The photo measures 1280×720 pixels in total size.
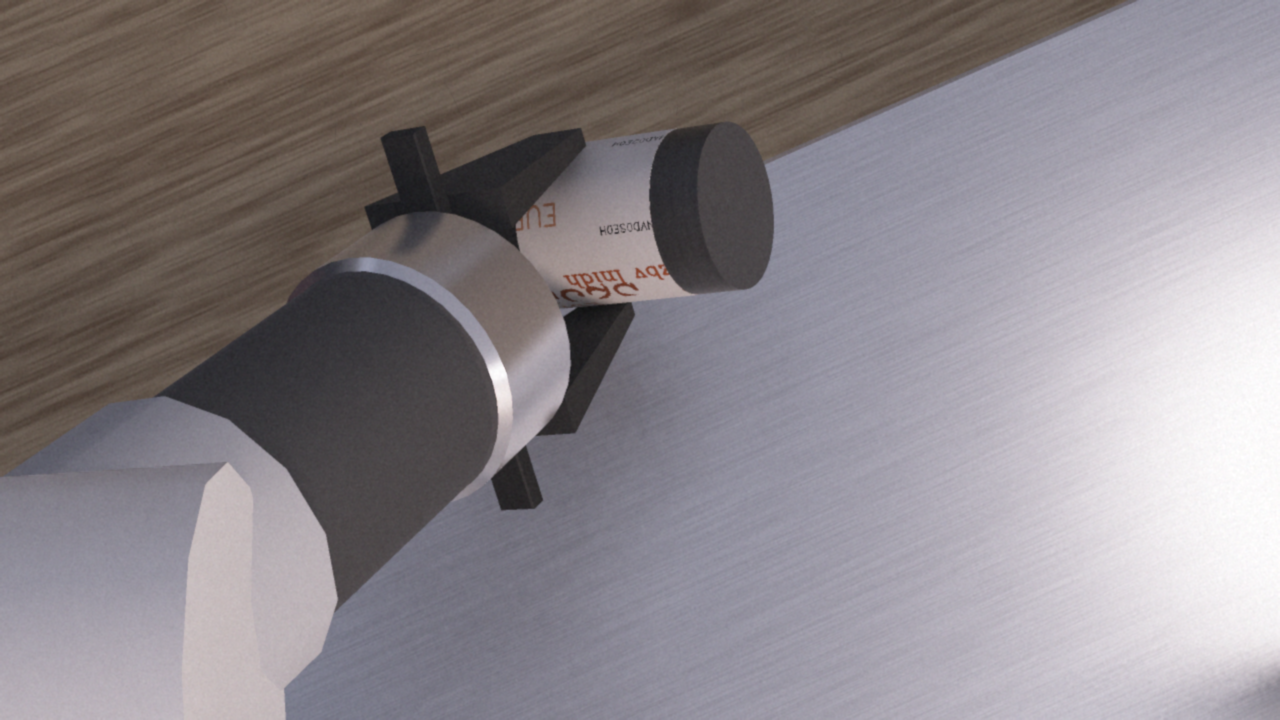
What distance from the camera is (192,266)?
156.7 centimetres

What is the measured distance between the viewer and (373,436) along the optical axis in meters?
0.45

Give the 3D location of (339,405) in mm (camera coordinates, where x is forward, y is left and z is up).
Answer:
(444, 66, -10)

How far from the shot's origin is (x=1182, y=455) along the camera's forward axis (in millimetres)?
812

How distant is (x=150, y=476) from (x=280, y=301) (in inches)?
47.41

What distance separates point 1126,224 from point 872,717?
223 millimetres

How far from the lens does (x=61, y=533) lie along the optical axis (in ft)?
1.17

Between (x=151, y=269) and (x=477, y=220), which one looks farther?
(x=151, y=269)

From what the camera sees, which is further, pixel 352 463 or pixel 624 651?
pixel 624 651

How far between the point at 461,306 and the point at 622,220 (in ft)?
0.29

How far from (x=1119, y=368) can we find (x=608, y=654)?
23.5 centimetres

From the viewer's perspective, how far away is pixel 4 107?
1.58m

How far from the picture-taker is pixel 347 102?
5.174ft

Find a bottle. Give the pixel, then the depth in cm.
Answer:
(653, 218), 55.6 cm

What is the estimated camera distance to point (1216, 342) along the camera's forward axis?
816mm

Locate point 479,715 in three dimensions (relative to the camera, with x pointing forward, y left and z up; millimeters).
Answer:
(805, 64, -141)

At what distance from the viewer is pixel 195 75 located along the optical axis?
5.183ft

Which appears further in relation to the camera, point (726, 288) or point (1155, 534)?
point (1155, 534)
